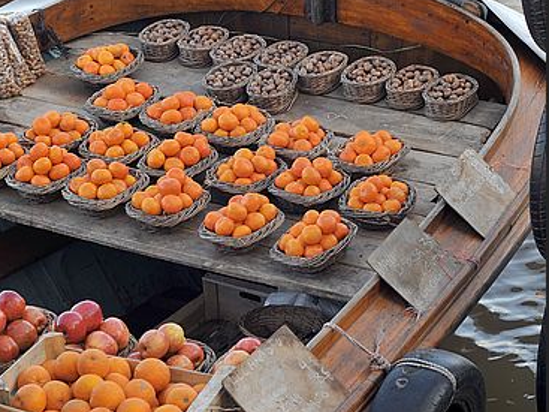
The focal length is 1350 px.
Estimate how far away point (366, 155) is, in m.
4.75
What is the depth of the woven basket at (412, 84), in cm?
523.8
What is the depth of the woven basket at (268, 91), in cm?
525.8
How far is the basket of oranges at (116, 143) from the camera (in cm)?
489.8
